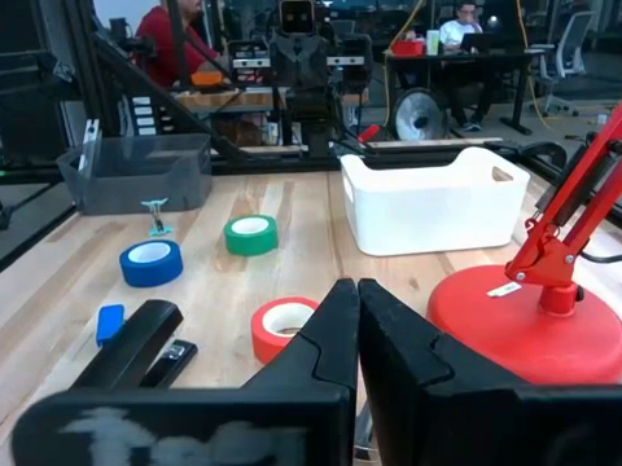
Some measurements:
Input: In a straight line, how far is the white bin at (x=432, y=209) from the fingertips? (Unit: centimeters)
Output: 35.6 centimeters away.
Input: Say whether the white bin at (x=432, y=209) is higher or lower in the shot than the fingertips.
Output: In the shot, the white bin at (x=432, y=209) appears higher than the fingertips.
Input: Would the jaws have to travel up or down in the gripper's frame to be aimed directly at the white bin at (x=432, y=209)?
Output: Go down.
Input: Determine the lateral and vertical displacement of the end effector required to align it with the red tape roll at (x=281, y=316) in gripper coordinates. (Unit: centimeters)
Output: Go 4.6 centimeters left and 13.6 centimeters down.
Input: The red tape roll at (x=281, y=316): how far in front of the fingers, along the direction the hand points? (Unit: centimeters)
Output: That'd be 21.1 centimeters.
